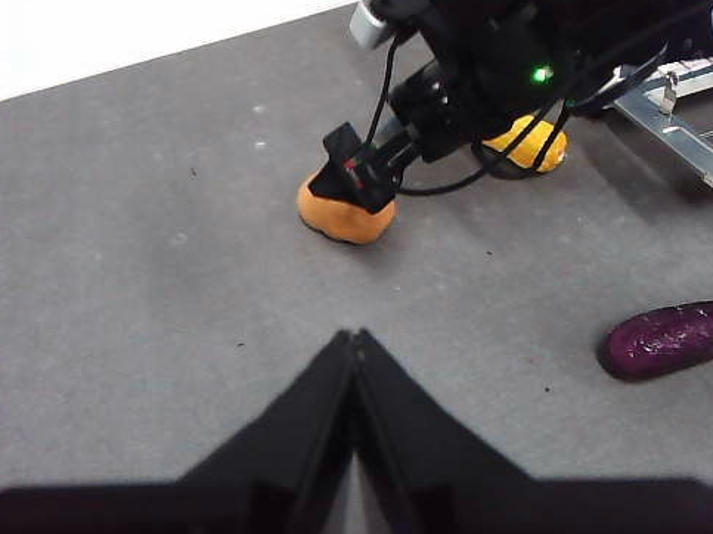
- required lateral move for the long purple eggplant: Right
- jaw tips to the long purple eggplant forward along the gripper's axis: 27.5 cm
